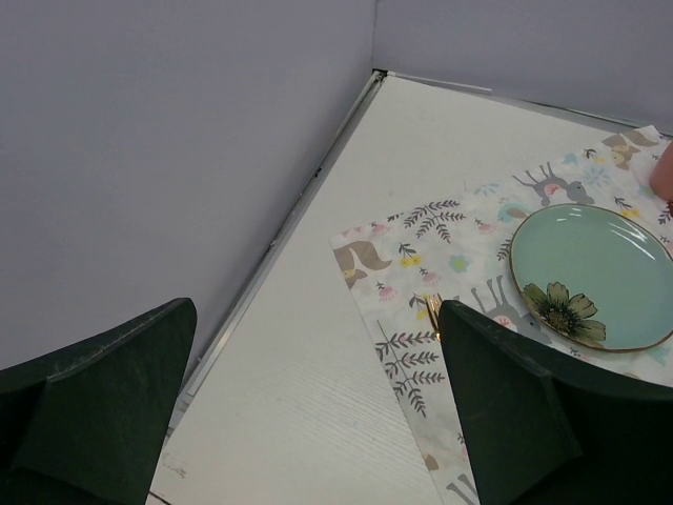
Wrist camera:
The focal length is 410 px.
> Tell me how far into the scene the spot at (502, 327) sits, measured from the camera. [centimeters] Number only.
11.0
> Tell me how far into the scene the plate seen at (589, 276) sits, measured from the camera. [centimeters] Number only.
49.9
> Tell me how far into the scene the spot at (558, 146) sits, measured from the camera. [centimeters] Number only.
61.2
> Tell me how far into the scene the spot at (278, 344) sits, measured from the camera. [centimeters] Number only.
49.1
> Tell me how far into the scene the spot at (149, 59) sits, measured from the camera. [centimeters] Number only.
30.6
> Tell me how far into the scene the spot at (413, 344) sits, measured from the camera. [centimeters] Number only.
47.8
